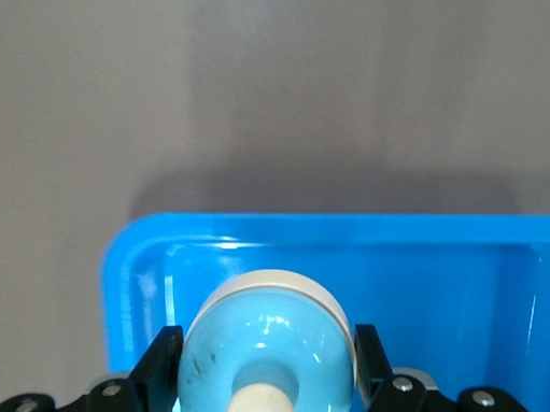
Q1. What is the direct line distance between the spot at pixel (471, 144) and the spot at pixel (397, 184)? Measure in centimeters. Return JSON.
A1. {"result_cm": 4.6}

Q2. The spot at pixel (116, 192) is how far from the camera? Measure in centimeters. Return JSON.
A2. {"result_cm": 23.7}

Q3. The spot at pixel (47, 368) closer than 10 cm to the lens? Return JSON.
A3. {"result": false}

